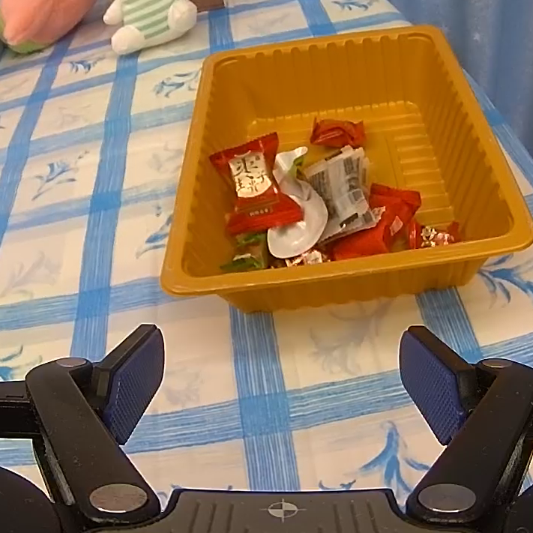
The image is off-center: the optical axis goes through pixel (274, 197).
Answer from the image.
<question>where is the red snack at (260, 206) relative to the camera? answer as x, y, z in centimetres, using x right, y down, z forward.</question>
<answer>(-1.3, 0.2, 38.7)</answer>
